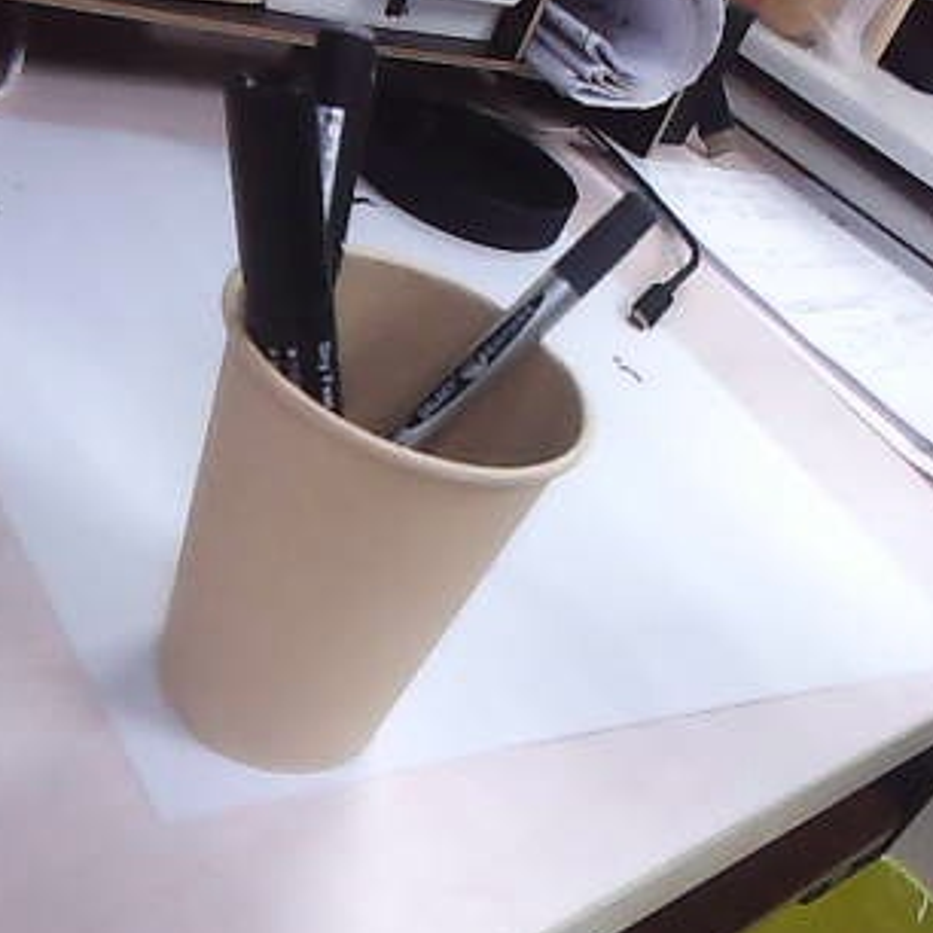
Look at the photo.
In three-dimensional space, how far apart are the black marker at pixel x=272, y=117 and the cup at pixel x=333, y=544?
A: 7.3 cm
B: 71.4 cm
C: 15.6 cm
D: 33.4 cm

A

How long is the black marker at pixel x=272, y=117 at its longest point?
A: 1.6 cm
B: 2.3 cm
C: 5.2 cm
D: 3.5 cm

C

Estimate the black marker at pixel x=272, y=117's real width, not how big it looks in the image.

1.4 cm.

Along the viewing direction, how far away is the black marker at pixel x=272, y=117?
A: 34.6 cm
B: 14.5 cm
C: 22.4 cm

C

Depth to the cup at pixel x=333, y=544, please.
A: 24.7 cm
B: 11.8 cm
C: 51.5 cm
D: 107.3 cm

A

